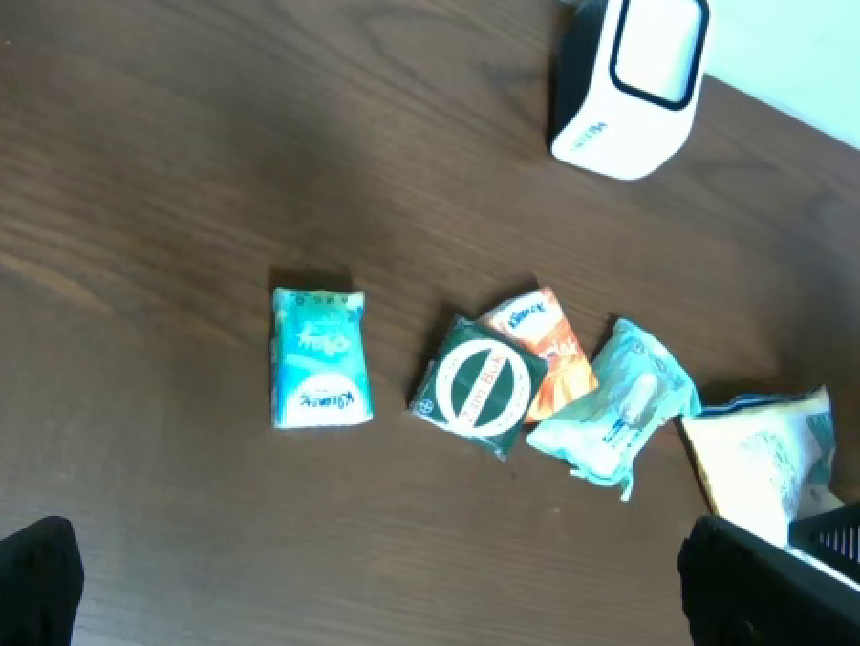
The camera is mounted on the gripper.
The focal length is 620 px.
the orange packet sideways correction: right 10 cm
tool tip to the snack bag located at column 322, row 383 along axis: 21 cm
the orange packet forward distance from tips along the approach axis: 28 cm
the snack bag located at column 322, row 383 horizontal side vs hand: left
